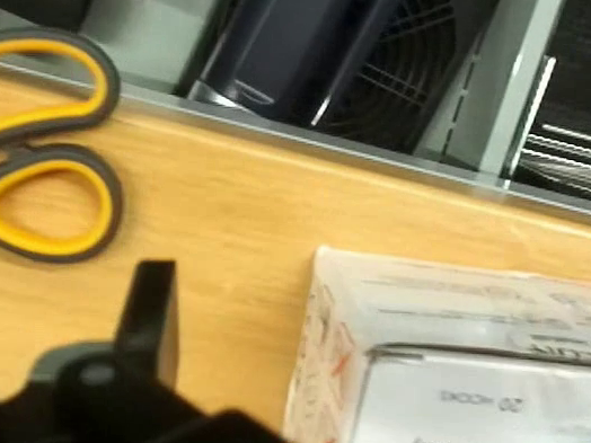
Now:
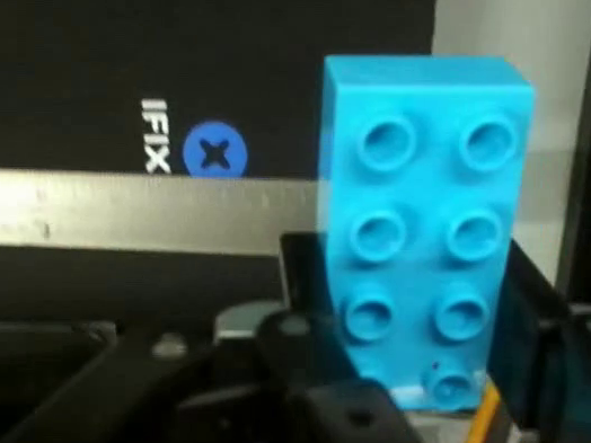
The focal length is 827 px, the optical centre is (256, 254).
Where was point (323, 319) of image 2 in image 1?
on the gripper
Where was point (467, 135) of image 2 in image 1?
out of view
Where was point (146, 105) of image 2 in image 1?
out of view
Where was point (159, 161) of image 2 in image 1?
out of view
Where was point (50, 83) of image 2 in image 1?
out of view
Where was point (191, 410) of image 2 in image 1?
on the gripper
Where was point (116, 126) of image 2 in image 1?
out of view
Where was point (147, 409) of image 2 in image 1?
on the gripper
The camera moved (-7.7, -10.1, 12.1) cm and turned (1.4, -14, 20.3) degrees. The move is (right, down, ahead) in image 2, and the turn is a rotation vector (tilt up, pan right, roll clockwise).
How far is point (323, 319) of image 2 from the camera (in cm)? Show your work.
Match in image 1: it moves with the camera, so can't triangulate
Depth ~ 12.9 cm
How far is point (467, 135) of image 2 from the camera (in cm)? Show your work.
Match in image 1: out of view, so can't triangulate
Depth ~ 13.9 cm
